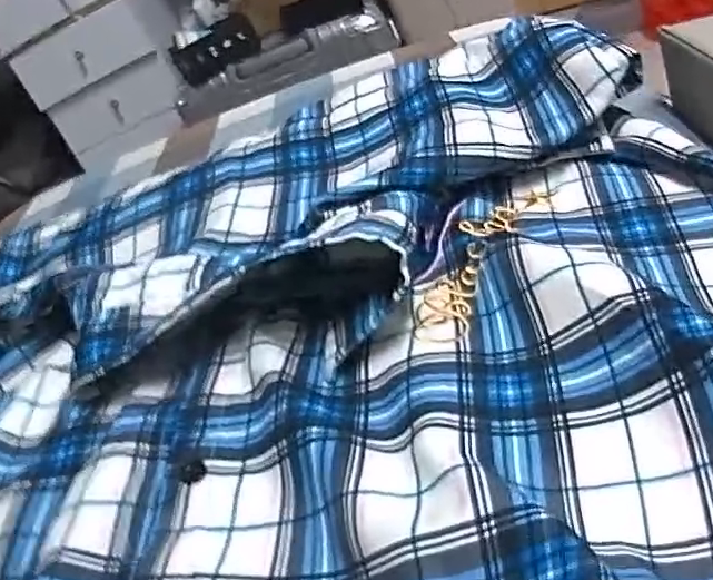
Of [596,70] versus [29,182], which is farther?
[29,182]

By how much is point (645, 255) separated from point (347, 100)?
249mm

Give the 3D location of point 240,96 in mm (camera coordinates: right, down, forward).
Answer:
(-223, -403, 1367)

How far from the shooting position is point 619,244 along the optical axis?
312mm

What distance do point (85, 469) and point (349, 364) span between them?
0.135 metres

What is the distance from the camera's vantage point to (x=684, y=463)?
206mm

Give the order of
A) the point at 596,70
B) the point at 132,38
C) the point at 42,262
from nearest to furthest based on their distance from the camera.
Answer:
the point at 596,70 → the point at 42,262 → the point at 132,38

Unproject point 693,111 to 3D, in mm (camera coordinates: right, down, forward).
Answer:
(208, -111, 372)

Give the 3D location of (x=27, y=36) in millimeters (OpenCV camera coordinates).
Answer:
(-770, -658, 1477)

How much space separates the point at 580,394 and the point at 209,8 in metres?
1.402

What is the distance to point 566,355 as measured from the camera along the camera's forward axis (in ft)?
0.867

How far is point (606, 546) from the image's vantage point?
18.9 cm

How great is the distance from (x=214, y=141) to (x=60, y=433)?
0.383m

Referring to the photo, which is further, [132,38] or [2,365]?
[132,38]

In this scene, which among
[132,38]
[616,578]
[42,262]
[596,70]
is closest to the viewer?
[616,578]

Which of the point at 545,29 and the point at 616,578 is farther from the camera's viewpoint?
the point at 545,29

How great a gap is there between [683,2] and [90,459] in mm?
1709

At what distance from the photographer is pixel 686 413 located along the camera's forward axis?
0.701ft

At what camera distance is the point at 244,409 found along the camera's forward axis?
301 mm

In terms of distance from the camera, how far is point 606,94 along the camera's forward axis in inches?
14.09

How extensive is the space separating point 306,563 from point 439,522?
55 millimetres

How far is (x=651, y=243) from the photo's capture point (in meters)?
0.306

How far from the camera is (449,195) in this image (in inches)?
14.93
